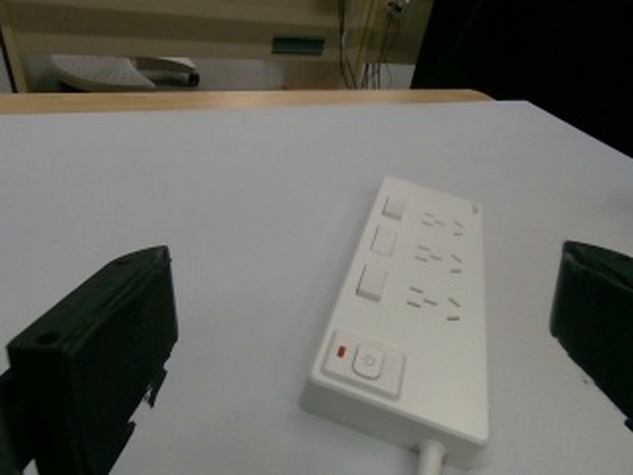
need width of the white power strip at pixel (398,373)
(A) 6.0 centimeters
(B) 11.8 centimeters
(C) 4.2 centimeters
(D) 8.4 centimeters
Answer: (D)
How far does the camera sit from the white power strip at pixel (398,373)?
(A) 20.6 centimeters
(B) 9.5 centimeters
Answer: (A)
